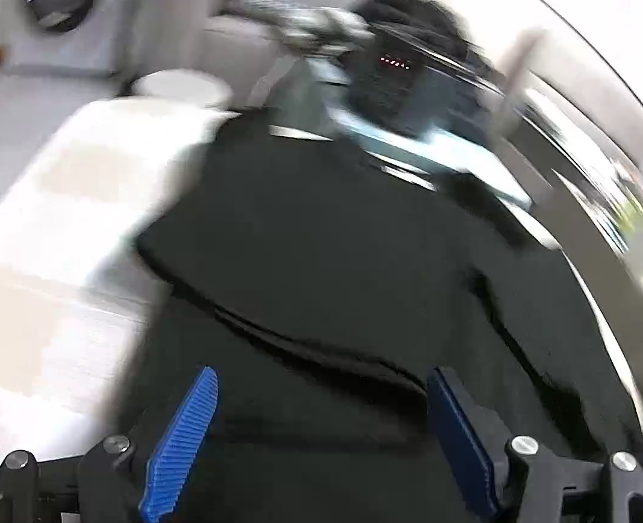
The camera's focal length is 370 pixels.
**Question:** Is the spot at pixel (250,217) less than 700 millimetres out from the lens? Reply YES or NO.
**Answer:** YES.

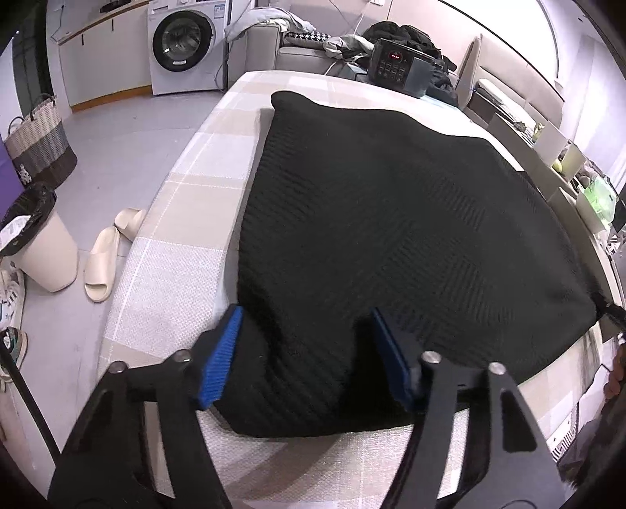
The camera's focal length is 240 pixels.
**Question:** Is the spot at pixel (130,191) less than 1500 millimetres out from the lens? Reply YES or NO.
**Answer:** YES.

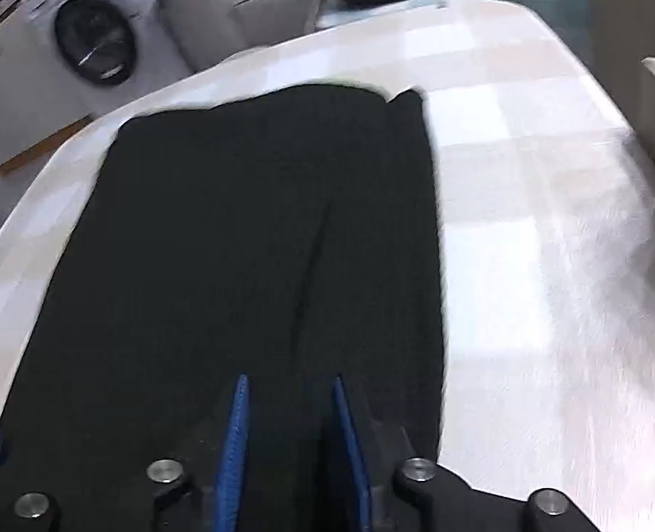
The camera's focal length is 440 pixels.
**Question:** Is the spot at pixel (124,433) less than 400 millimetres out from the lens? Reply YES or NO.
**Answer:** YES.

